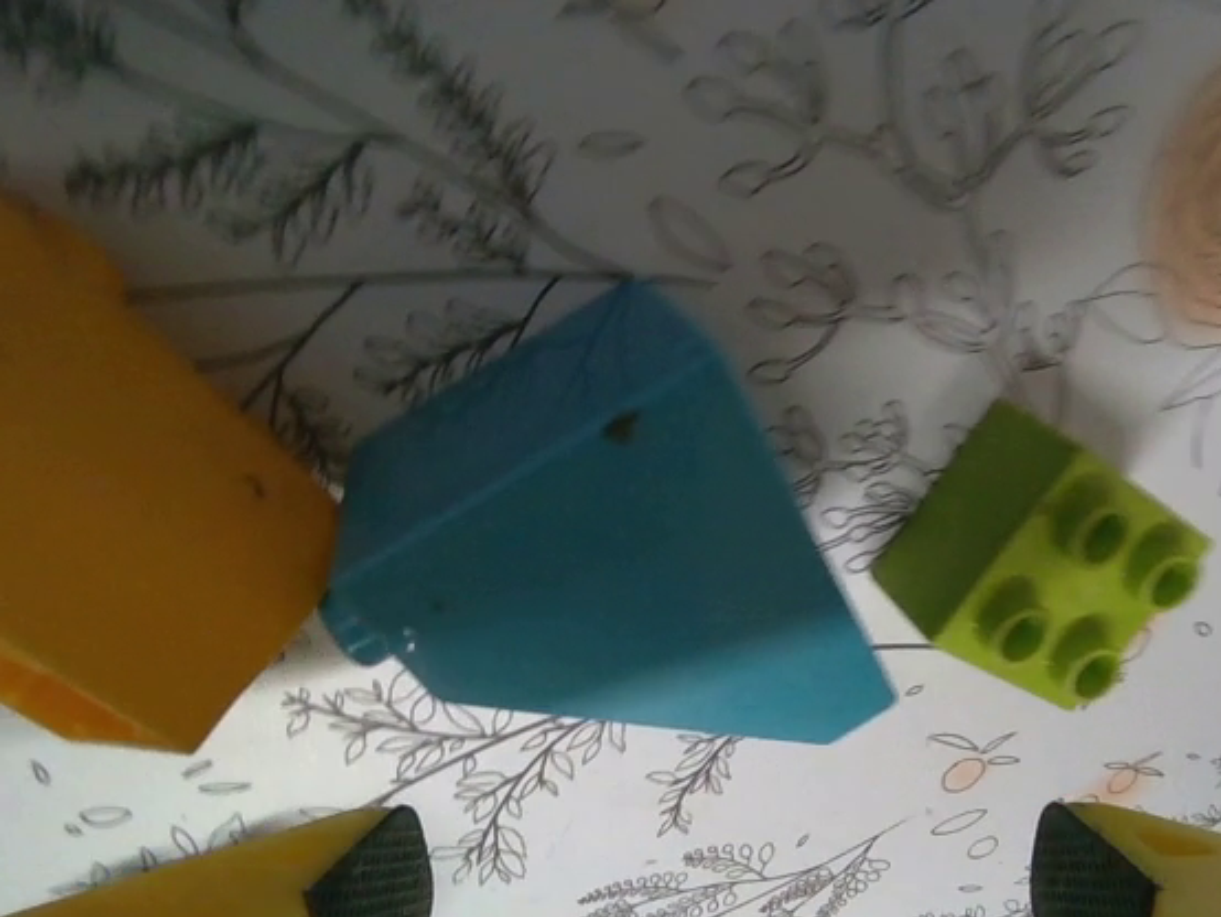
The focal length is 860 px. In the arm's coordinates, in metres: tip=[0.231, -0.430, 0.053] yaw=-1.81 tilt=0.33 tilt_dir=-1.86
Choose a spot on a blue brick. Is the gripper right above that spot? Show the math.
Blue brick: at (596, 541)
Spot straight below the gripper: (648, 667)
Offset right in the picture ≈ -0.011 m
Offset up in the picture ≈ 0.038 m
Picture right, in the arm's axes = (cos(yaw), sin(yaw)) = (cos(-1.81), sin(-1.81)) = (-0.237, -0.972)
Picture up, in the arm's axes = (-sin(yaw), cos(yaw)) = (0.972, -0.237)
Move = offset right × picture right + offset up × picture up = -0.011 × (-0.237, -0.972) + 0.038 × (0.972, -0.237) = (0.040, 0.002) m
New position = tip + move = (0.231, -0.430) + (0.040, 0.002) = (0.271, -0.428) m
Length of the move = √(0.040² + 0.002²) = 0.040 m
Lined up (within 0.02 m)? 0.040 ≥ 0.02, so no
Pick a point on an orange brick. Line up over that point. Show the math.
Orange brick: at (135, 497)
Spot straight below the gripper: (648, 667)
Offset right in the picture ≈ -0.046 m
Offset up in the picture ≈ 0.046 m
Picture right, in the arm's axes = (cos(yaw), sin(yaw)) = (cos(-1.81), sin(-1.81)) = (-0.237, -0.972)
Picture up, in the arm's axes = (-sin(yaw), cos(yaw)) = (0.972, -0.237)
Move = offset right × picture right + offset up × picture up = -0.046 × (-0.237, -0.972) + 0.046 × (0.972, -0.237) = (0.056, 0.034) m
New position = tip + move = (0.231, -0.430) + (0.056, 0.034) = (0.287, -0.396) m
Length of the move = √(0.056² + 0.034²) = 0.066 m
Lined up before moving (within 0.02 m)? 0.066 ≥ 0.02, so no
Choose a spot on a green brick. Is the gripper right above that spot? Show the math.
Green brick: at (1059, 561)
Spot straight below the gripper: (648, 667)
Offset right in the picture ≈ 0.050 m
Offset up in the picture ≈ 0.019 m
Picture right, in the arm's axes = (cos(yaw), sin(yaw)) = (cos(-1.81), sin(-1.81)) = (-0.237, -0.972)
Picture up, in the arm's axes = (-sin(yaw), cos(yaw)) = (0.972, -0.237)
Move = offset right × picture right + offset up × picture up = 0.050 × (-0.237, -0.972) + 0.019 × (0.972, -0.237) = (0.007, -0.053) m
New position = tip + move = (0.231, -0.430) + (0.007, -0.053) = (0.238, -0.483) m
Length of the move = √(0.007² + (-0.053)²) = 0.053 m
Lined up (within 0.02 m)? 0.053 ≥ 0.02, so no
